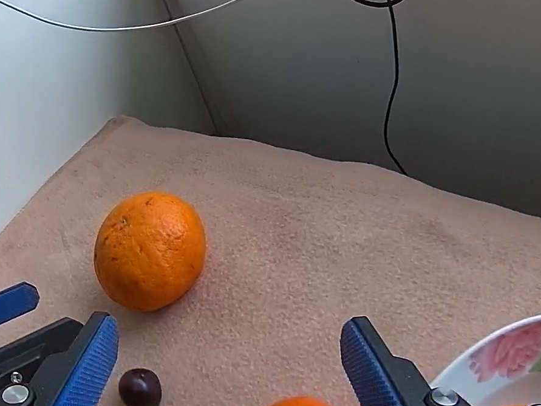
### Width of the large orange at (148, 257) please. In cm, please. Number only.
6.5

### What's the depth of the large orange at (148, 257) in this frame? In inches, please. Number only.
7.8

